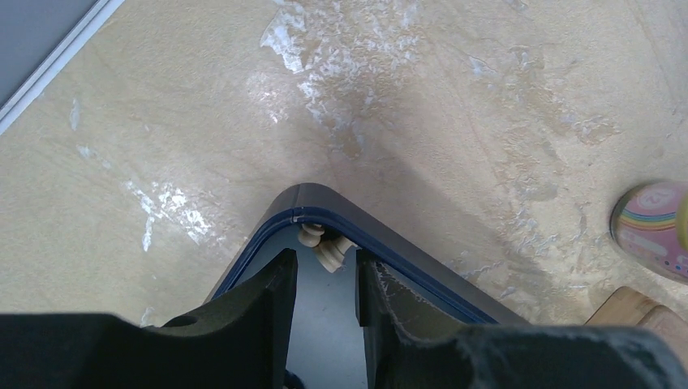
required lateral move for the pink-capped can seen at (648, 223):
right
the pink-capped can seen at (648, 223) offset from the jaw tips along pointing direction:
24 millimeters
